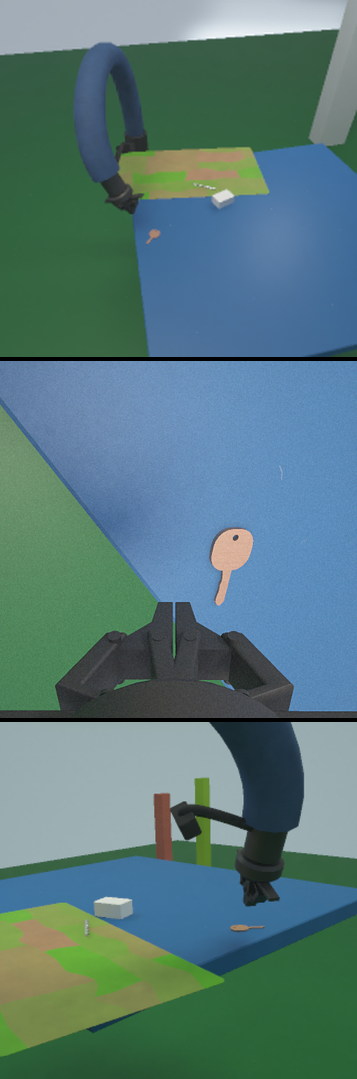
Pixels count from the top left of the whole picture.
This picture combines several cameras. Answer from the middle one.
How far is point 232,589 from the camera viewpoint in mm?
242

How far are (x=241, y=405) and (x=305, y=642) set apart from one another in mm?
194

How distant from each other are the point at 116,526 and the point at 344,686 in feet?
0.930

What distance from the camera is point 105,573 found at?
101.4 cm

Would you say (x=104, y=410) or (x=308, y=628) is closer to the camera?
(x=104, y=410)

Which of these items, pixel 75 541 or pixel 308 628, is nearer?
pixel 308 628

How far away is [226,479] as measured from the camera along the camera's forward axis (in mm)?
205

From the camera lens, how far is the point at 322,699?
345mm

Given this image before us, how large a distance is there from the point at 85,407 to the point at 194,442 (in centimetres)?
5.6

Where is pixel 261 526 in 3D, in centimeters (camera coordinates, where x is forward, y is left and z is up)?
(22.9, -5.0, 0.8)

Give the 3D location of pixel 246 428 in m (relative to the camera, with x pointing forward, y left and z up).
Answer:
(0.197, -0.035, 0.058)

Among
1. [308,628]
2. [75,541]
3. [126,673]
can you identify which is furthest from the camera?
[75,541]

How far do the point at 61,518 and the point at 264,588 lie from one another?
738 millimetres

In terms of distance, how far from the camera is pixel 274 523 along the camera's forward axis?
9.15 inches

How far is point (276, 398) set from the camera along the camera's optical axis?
0.646 ft

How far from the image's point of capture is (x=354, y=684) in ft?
1.171

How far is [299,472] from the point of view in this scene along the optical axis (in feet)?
0.734
